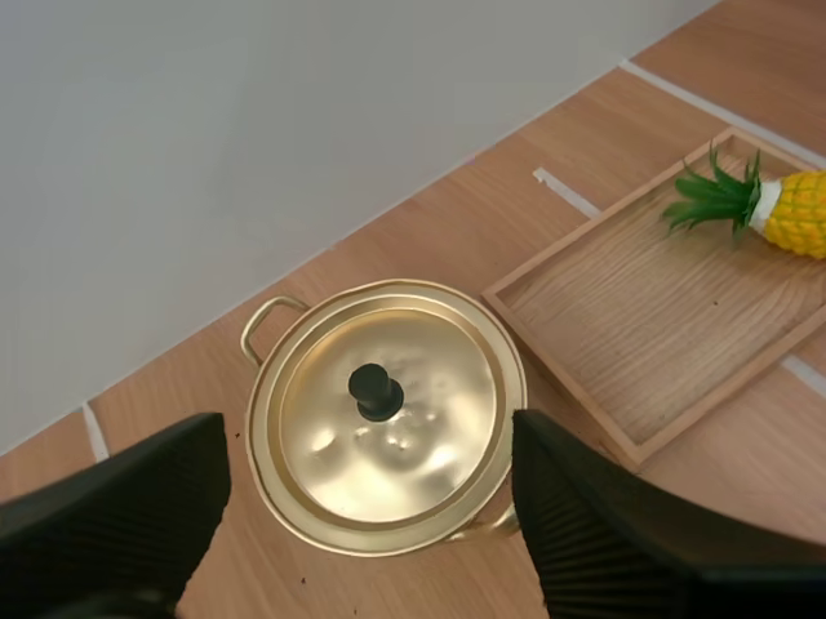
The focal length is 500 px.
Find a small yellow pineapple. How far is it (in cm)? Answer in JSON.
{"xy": [775, 208], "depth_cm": 33.0}
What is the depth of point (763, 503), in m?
0.290
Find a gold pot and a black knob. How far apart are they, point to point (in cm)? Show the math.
Gold pot: at (389, 415), depth ≈ 28.4 cm
Black knob: at (376, 391), depth ≈ 27.2 cm
Difference in the image plane ≈ 1.7 cm
Depth difference = 28.4 - 27.2 = 1.2 cm
Distance = √(difference in the image plane² + depth difference²) = √(1.7² + 1.2²) = 2.1 cm
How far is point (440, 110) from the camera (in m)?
0.435
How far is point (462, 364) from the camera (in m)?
0.301
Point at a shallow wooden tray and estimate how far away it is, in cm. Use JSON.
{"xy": [620, 324], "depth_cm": 36.0}
